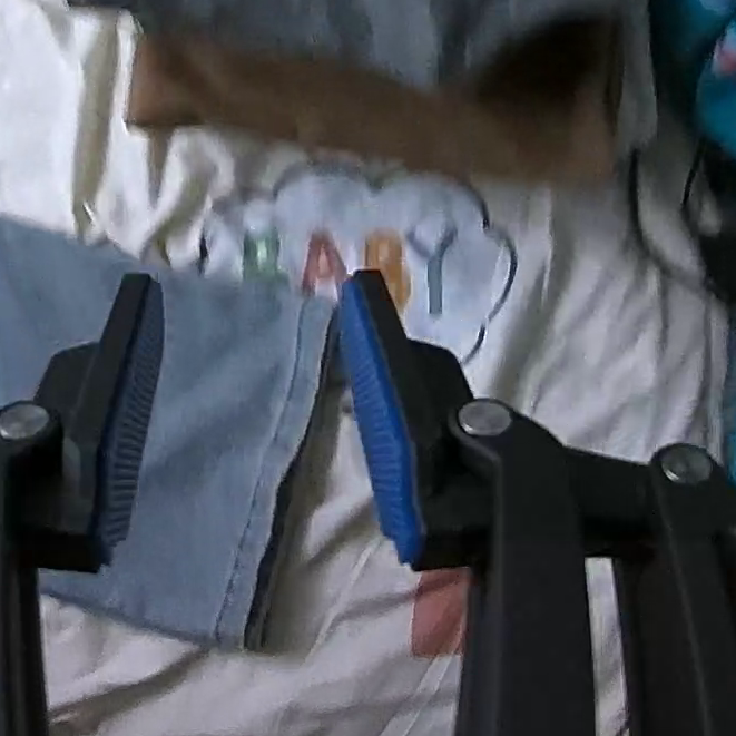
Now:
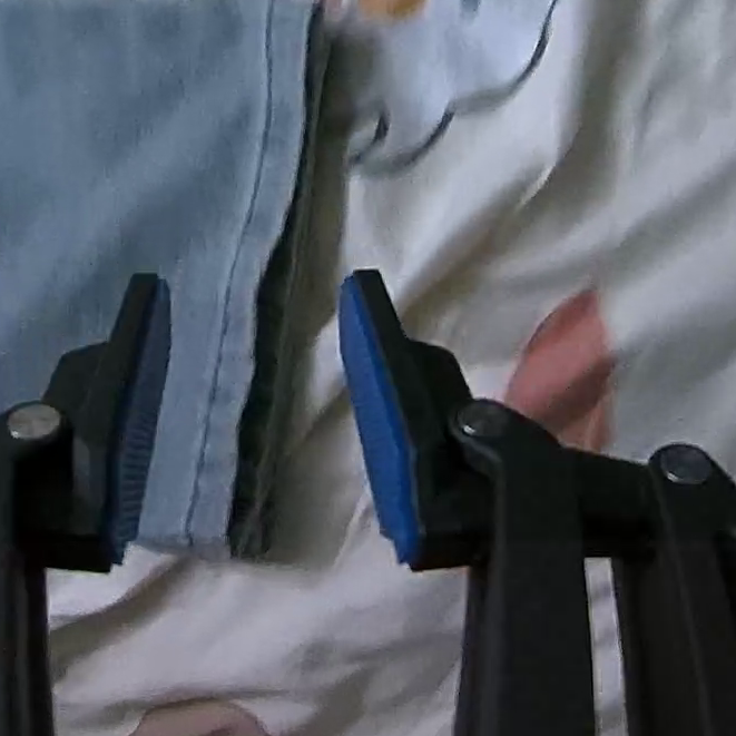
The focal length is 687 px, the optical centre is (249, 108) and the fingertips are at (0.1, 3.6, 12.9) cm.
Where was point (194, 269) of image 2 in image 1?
[233, 465]
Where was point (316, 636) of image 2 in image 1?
[293, 701]
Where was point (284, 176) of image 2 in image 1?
[301, 419]
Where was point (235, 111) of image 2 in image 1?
[271, 368]
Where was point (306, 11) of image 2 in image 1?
[326, 309]
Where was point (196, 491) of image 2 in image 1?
[225, 603]
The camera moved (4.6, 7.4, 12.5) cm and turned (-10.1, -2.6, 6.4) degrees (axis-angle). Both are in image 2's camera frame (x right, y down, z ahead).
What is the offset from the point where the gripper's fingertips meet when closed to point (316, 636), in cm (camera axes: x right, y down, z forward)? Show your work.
In image 1: (293, 701)
Lens distortion: too large to triangulate
Depth by eye ≈ 20.3 cm
Right of the camera ≈ 2.6 cm
Down from the camera ≈ 20.1 cm
Offset = (right, down, depth) − fingertips = (2.6, 20.1, 20.3) − (0.1, 3.6, 12.9) = (2.5, 16.5, 7.4) cm
If I closed now, would that point be between the fingertips? no
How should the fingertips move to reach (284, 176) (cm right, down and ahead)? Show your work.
In image 1: (301, 419)
Lens distortion: too large to triangulate
Depth by eye ≈ 23.8 cm
Right of the camera = (x − centre x) × depth / focal length = (284 − 249) × 23.8 / 687 = 1.2 cm
Down from the camera = (y − centre y) × depth / focal length = (176 − 108) × 23.8 / 687 = 2.4 cm
Offset = (right, down, depth) − fingertips = (1.2, 2.4, 23.8) − (0.1, 3.6, 12.9) = (1.1, -1.2, 10.9) cm
If I closed now, would that point be between the fingertips? no
